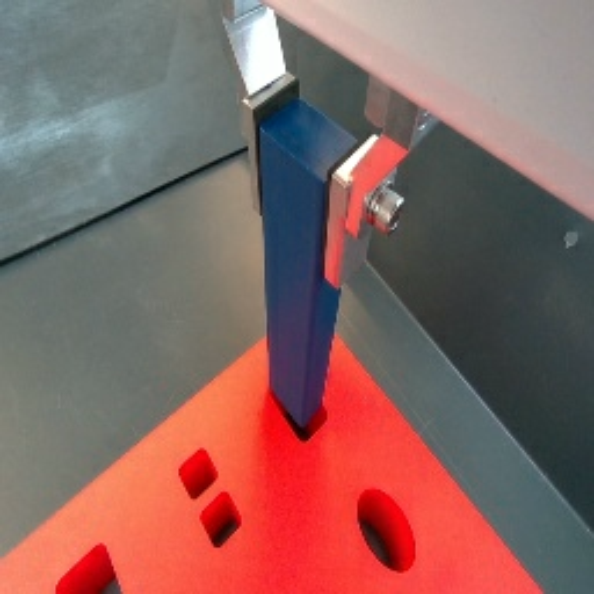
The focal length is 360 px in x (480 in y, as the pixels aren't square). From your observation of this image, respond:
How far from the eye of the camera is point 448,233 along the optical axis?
0.297 m

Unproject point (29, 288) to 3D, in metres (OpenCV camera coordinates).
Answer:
(-0.244, -0.006, 0.334)

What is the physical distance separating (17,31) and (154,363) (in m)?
0.280

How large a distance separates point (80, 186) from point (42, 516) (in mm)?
238

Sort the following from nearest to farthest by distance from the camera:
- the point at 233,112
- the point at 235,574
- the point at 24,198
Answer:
1. the point at 235,574
2. the point at 24,198
3. the point at 233,112

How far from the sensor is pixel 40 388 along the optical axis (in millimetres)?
289

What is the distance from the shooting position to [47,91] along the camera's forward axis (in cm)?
35.6

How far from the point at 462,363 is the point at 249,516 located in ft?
0.678

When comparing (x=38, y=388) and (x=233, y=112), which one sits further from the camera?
(x=233, y=112)

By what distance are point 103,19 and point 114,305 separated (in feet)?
0.759

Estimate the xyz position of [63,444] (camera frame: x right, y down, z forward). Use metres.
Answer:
(-0.170, 0.083, 0.269)

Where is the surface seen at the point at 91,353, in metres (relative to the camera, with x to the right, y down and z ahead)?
(-0.169, 0.036, 0.305)

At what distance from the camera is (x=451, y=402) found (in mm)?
299

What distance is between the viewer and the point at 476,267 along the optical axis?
286mm

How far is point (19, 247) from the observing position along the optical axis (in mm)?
348

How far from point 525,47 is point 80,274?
0.374 m

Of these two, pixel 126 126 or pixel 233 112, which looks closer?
pixel 126 126

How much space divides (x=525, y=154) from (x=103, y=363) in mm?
316

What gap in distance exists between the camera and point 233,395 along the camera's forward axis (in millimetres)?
240

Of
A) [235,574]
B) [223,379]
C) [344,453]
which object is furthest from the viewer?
[223,379]

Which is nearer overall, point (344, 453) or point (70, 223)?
point (344, 453)

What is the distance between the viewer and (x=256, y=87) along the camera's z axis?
0.415 feet

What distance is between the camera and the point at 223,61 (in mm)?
432
